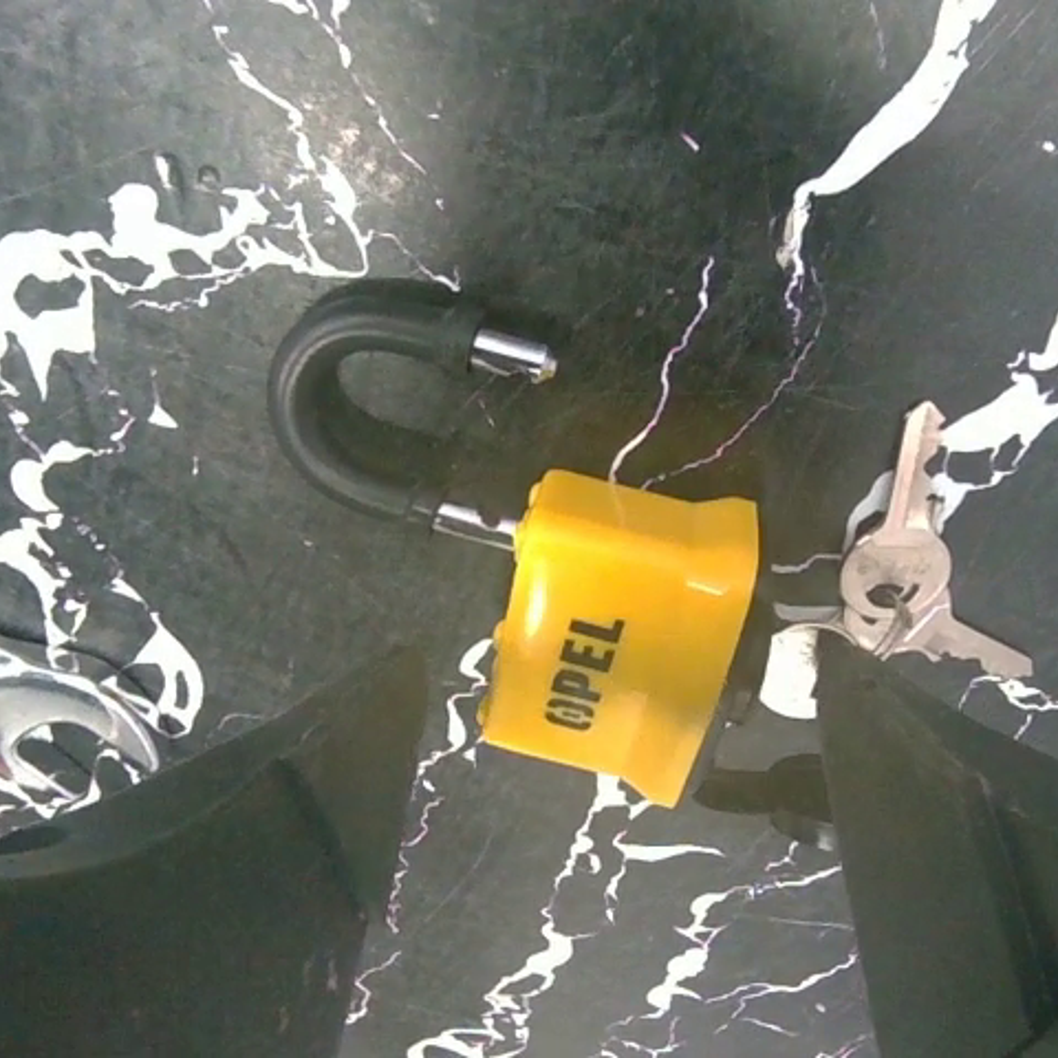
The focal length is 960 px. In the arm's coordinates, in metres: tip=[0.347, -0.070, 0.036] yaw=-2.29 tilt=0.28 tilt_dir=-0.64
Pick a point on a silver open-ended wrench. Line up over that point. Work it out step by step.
Silver open-ended wrench: pixel (3, 688)
Where the gripper would land: (581, 651)
Offset right in the picture ≈ -0.111 m
Offset up in the picture ≈ -0.025 m
Picture right, in the arm's axes = (cos(yaw), sin(yaw)) = (cos(-2.29), sin(-2.29)) = (-0.659, -0.752)
Picture up, in the arm's axes = (-sin(yaw), cos(yaw)) = (0.752, -0.659)
Move = offset right * picture right + offset up * picture up = -0.111 * (-0.659, -0.752) + (-0.025) * (0.752, -0.659) = (0.054, 0.100) m
Goal = tip + move = (0.347, -0.070) + (0.054, 0.100) = (0.401, 0.030) m
Distance to move = sqrt(0.054^2 + 0.100^2) = 0.114 m
Lined up before moving (within 0.02 m)? 0.114 >= 0.02, so no
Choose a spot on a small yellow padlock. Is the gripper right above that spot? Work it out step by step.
Small yellow padlock: pixel (633, 560)
Where the gripper would land: (581, 651)
Offset right in the picture ≈ 0.008 m
Offset up in the picture ≈ 0.020 m
Picture right, in the arm's axes = (cos(yaw), sin(yaw)) = (cos(-2.29), sin(-2.29)) = (-0.659, -0.752)
Picture up, in the arm's axes = (-sin(yaw), cos(yaw)) = (0.752, -0.659)
Move = offset right * picture right + offset up * picture up = 0.008 * (-0.659, -0.752) + 0.020 * (0.752, -0.659) = (0.010, -0.019) m
Goal = tip + move = (0.347, -0.070) + (0.010, -0.019) = (0.357, -0.089) m
Distance to move = sqrt(0.010^2 + (-0.019)^2) = 0.021 m
Lined up (within 0.02 m)? 0.021 >= 0.02, so no
